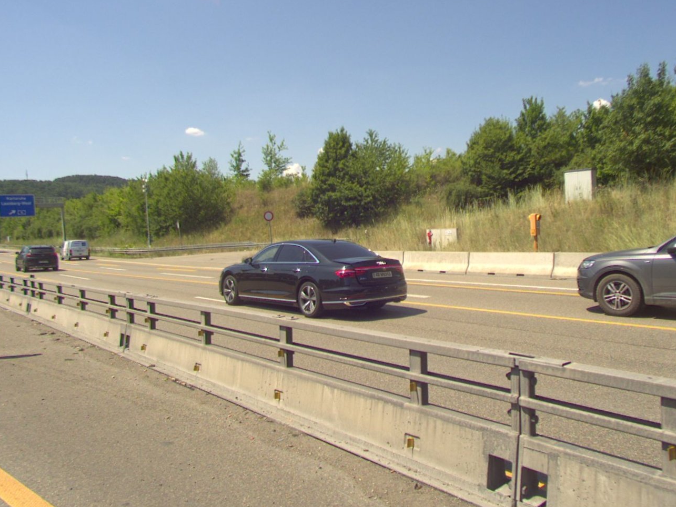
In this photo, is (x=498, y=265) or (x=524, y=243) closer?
(x=498, y=265)

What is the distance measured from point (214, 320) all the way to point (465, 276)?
4670mm

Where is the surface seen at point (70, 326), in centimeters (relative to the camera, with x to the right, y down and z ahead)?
(-464, 123, 927)

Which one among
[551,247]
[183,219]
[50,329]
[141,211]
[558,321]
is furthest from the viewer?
[141,211]

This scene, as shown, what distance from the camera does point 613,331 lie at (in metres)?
7.49

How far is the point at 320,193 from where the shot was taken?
50791mm

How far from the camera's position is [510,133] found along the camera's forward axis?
41.0m

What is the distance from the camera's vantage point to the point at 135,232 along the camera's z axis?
69.6 m

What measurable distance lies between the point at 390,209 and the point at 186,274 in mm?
28195

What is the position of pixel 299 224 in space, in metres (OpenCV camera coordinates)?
(-3.96, -2.97, 54.44)

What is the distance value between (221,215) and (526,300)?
51.2m

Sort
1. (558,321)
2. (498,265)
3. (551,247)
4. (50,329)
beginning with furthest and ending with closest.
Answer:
(551,247)
(498,265)
(50,329)
(558,321)

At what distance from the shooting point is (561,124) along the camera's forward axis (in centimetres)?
4134

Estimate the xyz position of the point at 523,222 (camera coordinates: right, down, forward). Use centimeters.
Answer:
(817, -131, 2289)

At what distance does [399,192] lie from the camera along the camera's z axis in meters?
50.8

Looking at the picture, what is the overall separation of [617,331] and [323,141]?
4605cm

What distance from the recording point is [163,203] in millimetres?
59413

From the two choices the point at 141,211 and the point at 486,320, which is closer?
the point at 486,320

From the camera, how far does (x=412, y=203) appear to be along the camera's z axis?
47.0 meters

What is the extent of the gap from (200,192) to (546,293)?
5039 cm

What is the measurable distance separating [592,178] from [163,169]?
52.1 meters

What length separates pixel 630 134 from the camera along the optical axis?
846 inches

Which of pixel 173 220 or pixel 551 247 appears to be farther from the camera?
pixel 173 220
